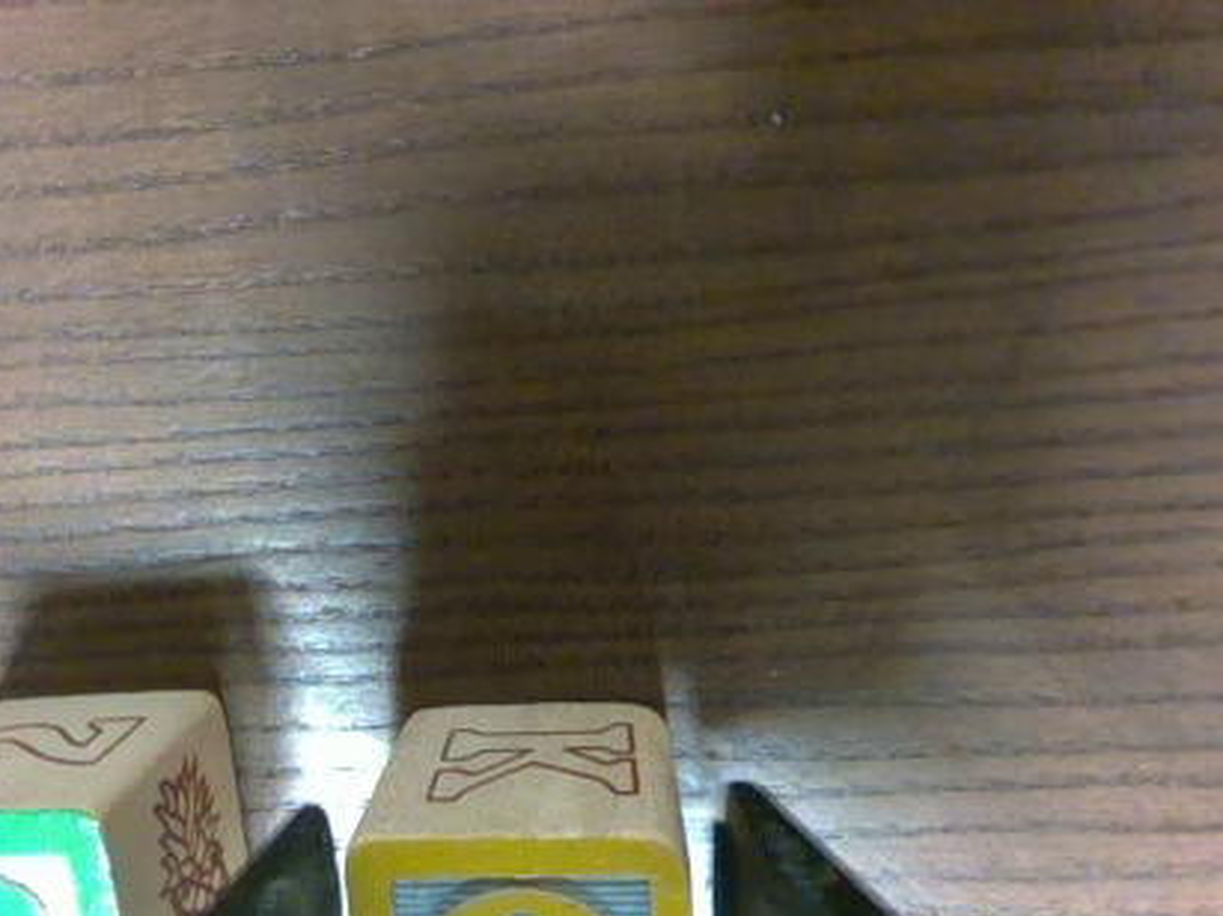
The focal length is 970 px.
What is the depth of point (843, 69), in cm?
9.6
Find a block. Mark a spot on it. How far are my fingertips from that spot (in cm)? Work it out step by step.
Where the fingertips would meet: pixel (503, 885), depth ≈ 9.5 cm
Block: pixel (519, 849), depth ≈ 8.0 cm
Ahead = object depth - fingertip depth = 8.0 - 9.5 = -1.5 cm
Right of the fingertips ≈ 0.1 cm
Down from the fingertips ≈ -0.9 cm
Straight-line distance = √(ahead² + right² + down²) = √((-1.5)² + 0.1² + (-0.9)²) = 1.8 cm
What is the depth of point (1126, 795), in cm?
10.7
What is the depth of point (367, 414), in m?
0.107
